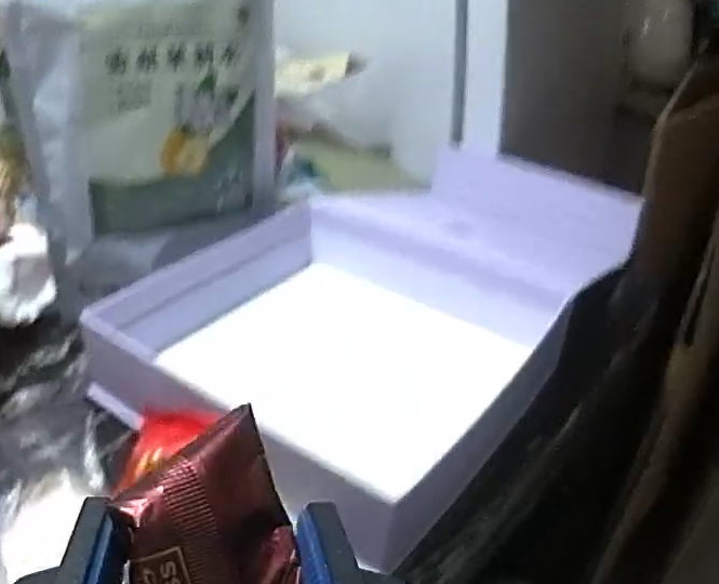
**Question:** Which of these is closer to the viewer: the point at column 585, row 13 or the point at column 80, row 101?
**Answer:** The point at column 80, row 101 is nearer.

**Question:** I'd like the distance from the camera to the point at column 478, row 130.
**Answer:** 66.2 cm or so.

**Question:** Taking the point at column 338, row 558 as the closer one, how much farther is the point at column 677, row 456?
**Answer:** 70.8 cm.

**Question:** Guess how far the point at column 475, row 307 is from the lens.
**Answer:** Depth: 46.6 cm.

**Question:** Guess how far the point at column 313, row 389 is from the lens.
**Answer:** 40.6 cm.

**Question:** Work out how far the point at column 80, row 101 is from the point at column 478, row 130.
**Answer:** Close to 40.6 cm.

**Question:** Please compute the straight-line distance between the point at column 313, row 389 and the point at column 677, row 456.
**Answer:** Close to 62.8 cm.

